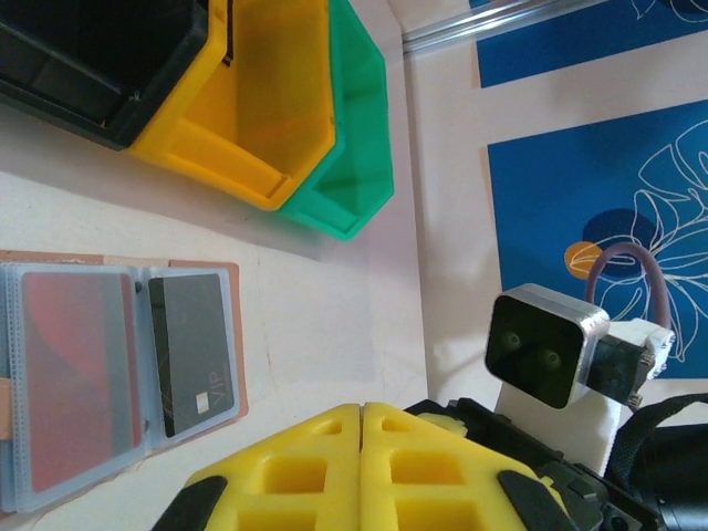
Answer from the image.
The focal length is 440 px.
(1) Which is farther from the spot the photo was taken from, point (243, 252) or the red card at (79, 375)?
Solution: Point (243, 252) sits farther back.
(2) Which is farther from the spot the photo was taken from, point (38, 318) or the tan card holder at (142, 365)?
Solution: The tan card holder at (142, 365) sits farther back.
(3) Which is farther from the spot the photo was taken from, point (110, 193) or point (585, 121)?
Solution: Point (585, 121) sits farther back.
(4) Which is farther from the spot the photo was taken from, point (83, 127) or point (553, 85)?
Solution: Point (553, 85) sits farther back.
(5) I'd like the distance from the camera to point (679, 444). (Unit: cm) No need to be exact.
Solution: Point (679, 444) sits about 21 cm away.
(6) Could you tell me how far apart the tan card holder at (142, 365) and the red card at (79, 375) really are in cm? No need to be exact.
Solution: Somewhere around 3 cm.
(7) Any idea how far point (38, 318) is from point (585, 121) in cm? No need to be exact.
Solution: approx 81 cm
